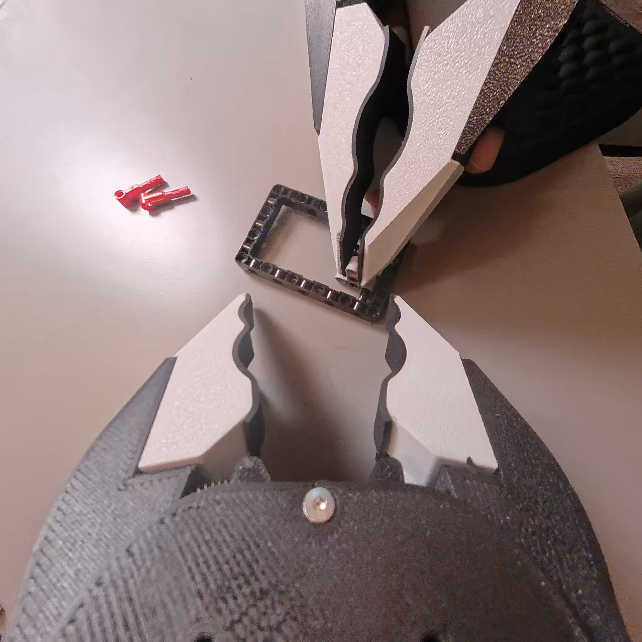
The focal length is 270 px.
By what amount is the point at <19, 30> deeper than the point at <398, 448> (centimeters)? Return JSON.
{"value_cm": 16.2}
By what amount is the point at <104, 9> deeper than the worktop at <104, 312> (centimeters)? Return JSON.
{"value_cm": 7.9}
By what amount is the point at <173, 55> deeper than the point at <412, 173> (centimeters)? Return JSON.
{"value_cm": 11.6}
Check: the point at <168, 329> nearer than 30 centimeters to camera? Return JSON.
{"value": true}
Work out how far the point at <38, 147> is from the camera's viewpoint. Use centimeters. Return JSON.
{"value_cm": 19.5}
